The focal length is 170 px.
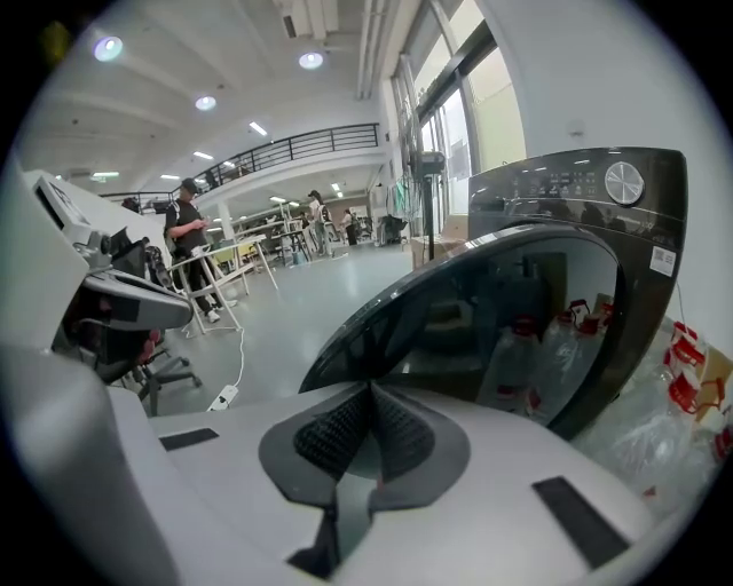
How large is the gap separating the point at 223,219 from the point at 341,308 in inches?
247.58

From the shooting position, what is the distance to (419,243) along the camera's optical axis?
62.46 inches

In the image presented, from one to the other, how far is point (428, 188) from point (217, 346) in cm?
213.6

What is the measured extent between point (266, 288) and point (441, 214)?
315.4 cm

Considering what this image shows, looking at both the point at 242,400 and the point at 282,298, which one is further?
the point at 282,298

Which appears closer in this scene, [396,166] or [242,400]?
[242,400]

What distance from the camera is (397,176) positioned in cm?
386.2

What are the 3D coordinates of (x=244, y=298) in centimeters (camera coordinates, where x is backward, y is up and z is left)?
(-231.0, -4.0, 195.4)

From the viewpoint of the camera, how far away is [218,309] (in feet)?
6.459

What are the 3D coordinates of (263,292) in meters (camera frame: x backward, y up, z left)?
(-2.422, 0.048, 1.666)

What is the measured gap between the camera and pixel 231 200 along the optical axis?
4585 mm

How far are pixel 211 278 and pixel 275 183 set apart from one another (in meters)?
4.929

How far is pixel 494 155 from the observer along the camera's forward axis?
127.8 cm

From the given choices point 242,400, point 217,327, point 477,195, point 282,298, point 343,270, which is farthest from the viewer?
point 343,270

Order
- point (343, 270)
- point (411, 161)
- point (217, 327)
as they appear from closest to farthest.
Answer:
point (411, 161), point (217, 327), point (343, 270)

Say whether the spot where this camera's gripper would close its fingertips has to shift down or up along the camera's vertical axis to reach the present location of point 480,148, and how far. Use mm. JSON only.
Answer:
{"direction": "up", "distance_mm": 1738}

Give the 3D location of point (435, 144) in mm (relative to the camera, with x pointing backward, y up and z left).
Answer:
(-2216, 2468, -1036)

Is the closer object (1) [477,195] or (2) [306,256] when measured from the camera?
(1) [477,195]

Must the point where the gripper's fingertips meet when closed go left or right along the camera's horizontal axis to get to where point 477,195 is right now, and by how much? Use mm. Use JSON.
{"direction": "right", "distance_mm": 350}

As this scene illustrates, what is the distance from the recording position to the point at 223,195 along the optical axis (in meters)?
4.216

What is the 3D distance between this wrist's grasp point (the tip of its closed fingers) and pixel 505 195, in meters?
0.533

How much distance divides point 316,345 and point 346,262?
241.1 centimetres

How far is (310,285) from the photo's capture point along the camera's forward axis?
2380mm

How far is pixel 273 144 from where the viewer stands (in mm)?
3913

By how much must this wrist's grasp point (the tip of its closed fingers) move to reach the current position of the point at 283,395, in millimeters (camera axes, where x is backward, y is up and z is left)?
(-694, -485, 471)

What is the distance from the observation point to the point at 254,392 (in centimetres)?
81.3

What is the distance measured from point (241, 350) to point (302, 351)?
0.574 meters
